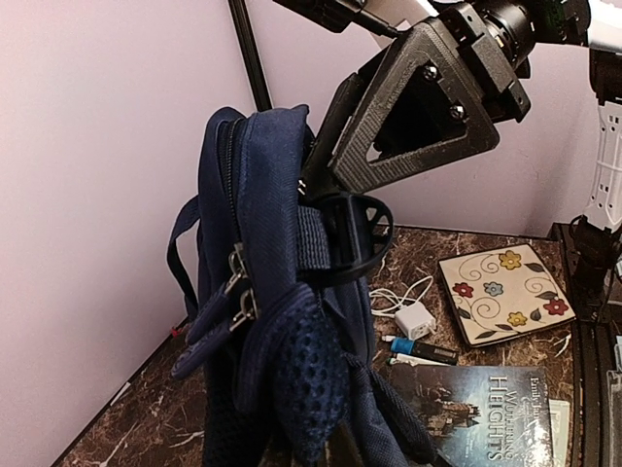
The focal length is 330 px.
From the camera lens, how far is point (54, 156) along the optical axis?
41.6 cm

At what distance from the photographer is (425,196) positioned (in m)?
0.78

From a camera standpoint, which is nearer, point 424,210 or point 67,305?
point 67,305

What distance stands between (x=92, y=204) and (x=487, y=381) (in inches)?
25.70

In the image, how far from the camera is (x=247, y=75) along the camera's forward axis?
2.615ft

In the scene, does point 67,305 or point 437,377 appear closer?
point 437,377

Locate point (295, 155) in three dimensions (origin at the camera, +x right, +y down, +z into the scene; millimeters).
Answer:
(-3, -31, 126)

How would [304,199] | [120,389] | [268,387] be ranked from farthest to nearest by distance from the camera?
1. [120,389]
2. [304,199]
3. [268,387]

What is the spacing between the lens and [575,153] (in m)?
0.53

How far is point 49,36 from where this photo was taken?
36.0 cm

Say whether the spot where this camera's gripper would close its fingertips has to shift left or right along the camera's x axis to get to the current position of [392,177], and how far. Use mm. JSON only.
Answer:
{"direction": "right", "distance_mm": 34}

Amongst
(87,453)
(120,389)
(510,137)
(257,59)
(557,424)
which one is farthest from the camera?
(257,59)

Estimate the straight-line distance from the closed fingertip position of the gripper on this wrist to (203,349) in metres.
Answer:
0.04

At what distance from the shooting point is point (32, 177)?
38.8cm

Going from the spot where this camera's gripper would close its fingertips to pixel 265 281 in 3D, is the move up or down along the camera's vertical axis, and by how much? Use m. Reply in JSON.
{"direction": "up", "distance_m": 0.041}

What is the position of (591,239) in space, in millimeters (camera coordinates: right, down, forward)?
(459, 8, 391)

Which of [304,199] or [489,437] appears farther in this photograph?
[489,437]

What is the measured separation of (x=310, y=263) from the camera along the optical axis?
0.10 m

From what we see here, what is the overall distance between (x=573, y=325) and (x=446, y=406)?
0.28 metres

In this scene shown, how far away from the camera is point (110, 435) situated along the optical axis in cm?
43.0

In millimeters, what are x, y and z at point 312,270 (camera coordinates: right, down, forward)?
(3, 11, 105)

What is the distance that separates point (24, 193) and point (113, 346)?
0.32m

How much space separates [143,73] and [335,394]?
0.66m

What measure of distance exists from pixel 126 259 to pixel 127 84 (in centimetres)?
32.4

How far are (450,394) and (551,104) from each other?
59.1 cm

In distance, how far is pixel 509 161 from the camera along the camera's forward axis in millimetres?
628

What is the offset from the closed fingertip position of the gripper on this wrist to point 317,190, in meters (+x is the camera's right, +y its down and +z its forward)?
(0.003, -0.071, 0.037)
